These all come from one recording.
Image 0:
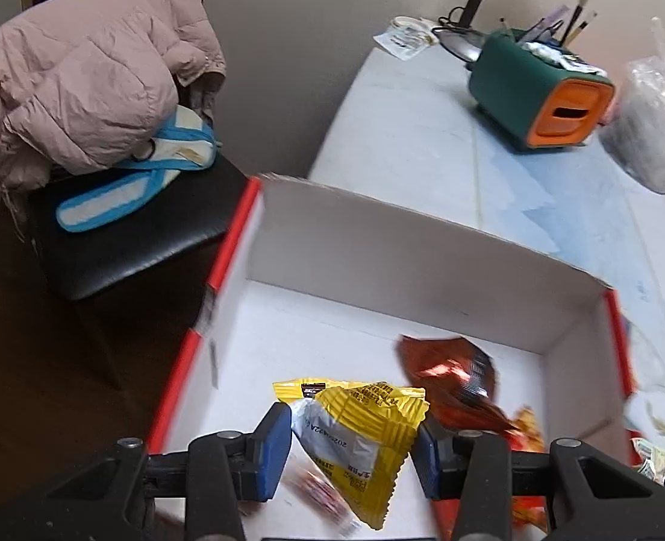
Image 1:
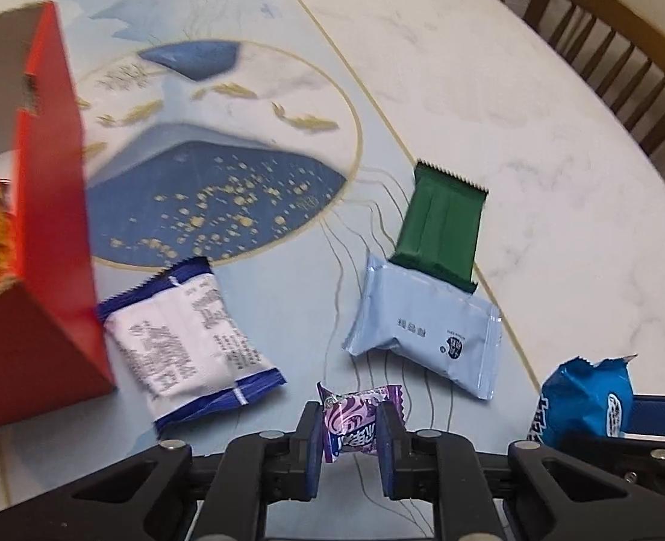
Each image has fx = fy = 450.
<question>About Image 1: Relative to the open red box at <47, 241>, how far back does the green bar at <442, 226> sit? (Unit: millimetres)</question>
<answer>by 120 millimeters</answer>
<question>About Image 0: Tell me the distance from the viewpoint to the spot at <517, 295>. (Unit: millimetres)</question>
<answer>326 millimeters, roughly.</answer>
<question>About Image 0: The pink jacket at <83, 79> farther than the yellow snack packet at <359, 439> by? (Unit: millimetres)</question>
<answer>Just about 499 millimeters.</answer>
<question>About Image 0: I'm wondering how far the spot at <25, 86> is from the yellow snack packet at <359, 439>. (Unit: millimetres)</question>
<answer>Around 829 millimeters, point to point.</answer>
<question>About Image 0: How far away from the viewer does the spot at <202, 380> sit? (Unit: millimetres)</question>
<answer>That's 246 millimeters.</answer>
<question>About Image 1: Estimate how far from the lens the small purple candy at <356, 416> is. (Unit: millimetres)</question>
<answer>About 138 millimeters from the camera.</answer>
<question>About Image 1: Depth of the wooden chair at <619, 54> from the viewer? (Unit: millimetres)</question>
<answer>I'd estimate 785 millimeters.</answer>
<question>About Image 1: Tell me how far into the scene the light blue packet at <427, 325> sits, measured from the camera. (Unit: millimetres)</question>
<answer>About 218 millimeters.</answer>
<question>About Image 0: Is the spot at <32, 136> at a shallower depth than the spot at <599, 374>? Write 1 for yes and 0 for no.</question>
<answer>0</answer>
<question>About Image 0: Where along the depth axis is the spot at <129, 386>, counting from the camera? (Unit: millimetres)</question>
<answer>971 millimeters from the camera.</answer>
